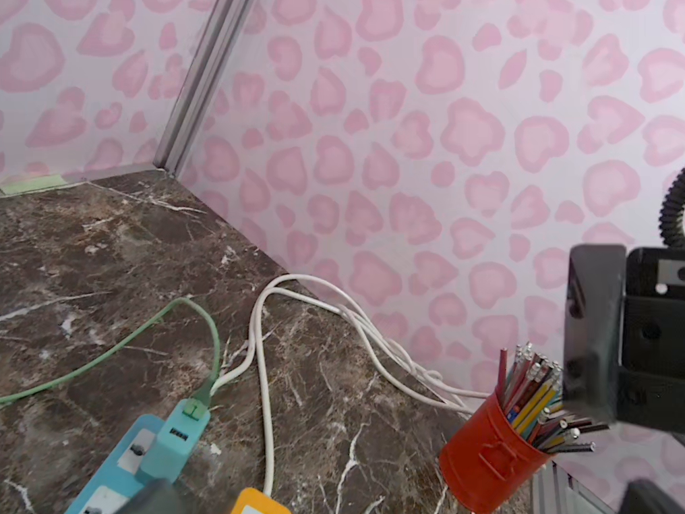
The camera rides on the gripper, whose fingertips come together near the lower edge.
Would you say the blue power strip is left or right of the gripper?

left

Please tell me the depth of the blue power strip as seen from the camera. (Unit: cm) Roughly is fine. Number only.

31

